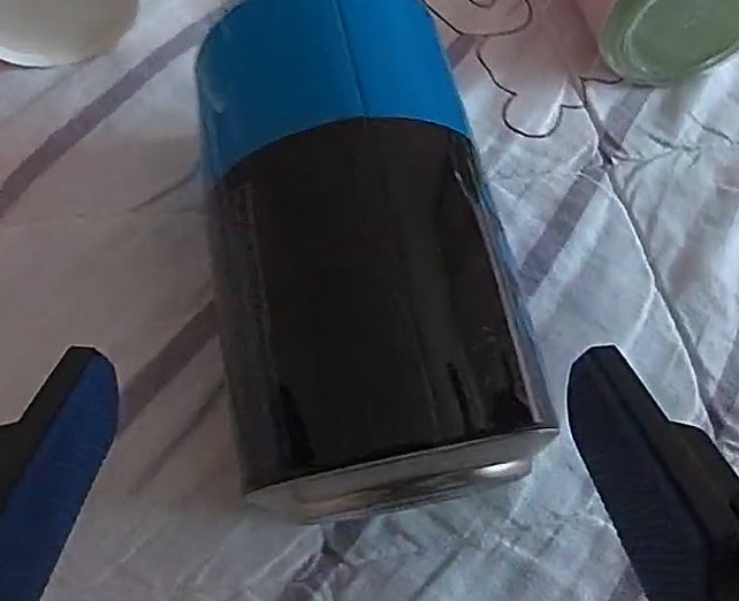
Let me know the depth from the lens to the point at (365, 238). ~129 mm
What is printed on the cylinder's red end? That end is blue, not red.
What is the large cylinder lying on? A pale striped cloth.
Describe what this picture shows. A two-tone cylindrical container lies on a light cloth with stripes, between the two fingers of a gripper, with parts of other round objects at the top corners.
